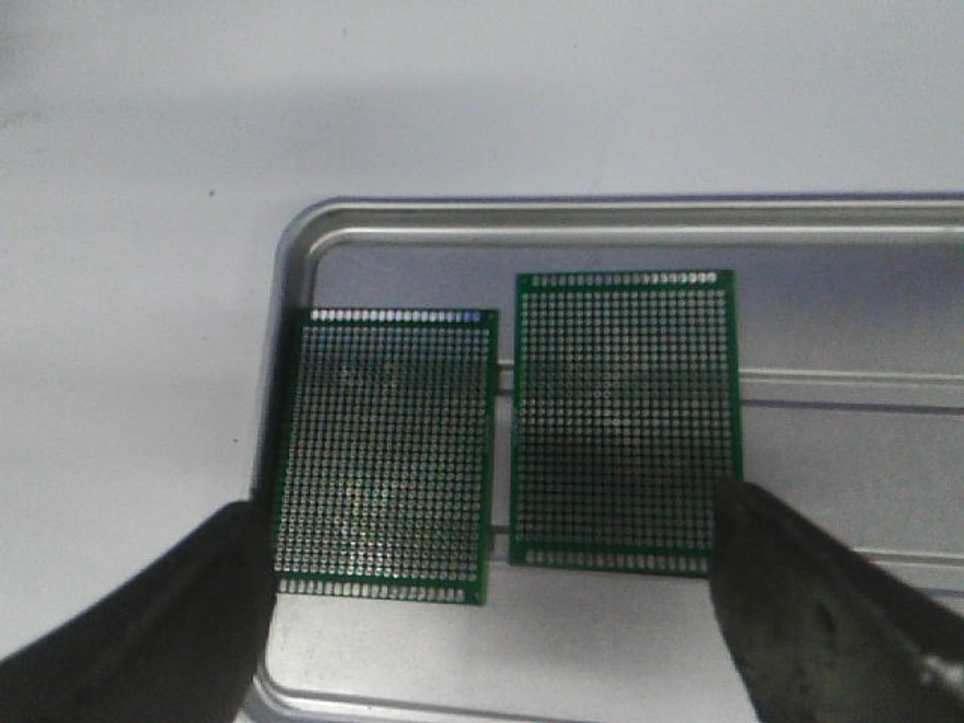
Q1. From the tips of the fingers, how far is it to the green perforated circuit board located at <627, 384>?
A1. around 9.4 centimeters

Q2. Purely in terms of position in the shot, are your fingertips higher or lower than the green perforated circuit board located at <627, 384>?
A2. lower

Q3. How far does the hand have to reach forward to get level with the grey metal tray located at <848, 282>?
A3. around 9.3 centimeters

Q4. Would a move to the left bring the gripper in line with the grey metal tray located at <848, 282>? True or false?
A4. false

